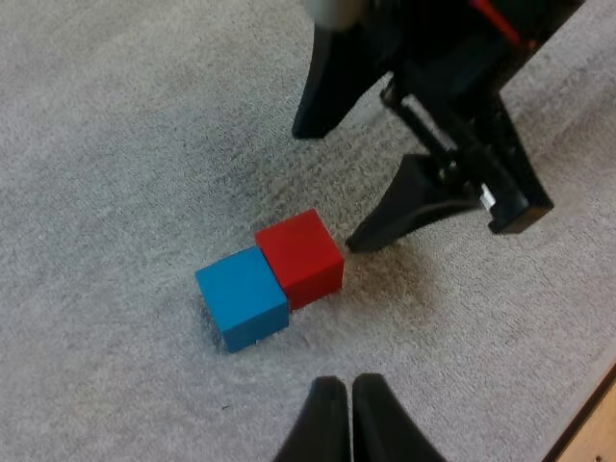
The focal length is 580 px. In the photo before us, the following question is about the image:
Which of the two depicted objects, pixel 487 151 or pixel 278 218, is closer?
pixel 487 151

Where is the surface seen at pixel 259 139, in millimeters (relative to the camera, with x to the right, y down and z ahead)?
(-43, -73, 418)

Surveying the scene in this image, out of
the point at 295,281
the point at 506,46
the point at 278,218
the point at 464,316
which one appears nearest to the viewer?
the point at 506,46

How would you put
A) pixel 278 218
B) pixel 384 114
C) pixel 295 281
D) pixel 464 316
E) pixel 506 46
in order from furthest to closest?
pixel 384 114 > pixel 278 218 > pixel 464 316 > pixel 295 281 > pixel 506 46

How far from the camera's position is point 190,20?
473 millimetres

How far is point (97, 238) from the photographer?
1.256ft

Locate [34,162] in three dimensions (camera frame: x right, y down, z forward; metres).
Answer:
(-0.199, -0.055, 0.411)

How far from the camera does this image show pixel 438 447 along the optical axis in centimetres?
32.1

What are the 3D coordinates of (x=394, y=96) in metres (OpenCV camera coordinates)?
(0.031, -0.061, 0.249)

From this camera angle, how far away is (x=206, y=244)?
0.379 m

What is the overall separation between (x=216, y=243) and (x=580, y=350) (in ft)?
0.758

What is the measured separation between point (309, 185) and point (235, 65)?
12.3cm

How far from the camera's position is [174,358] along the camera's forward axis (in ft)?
1.134

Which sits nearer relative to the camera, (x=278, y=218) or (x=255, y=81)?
(x=278, y=218)

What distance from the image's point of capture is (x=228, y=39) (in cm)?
46.2

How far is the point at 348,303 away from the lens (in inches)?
14.17

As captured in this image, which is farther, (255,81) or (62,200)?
(255,81)

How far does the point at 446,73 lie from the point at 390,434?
0.183 metres

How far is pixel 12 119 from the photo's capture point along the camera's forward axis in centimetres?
42.9

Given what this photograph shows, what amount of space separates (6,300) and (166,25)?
24.5 cm

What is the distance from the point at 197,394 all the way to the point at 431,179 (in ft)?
0.611

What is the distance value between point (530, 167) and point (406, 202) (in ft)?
0.171

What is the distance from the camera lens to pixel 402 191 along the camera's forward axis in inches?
9.99
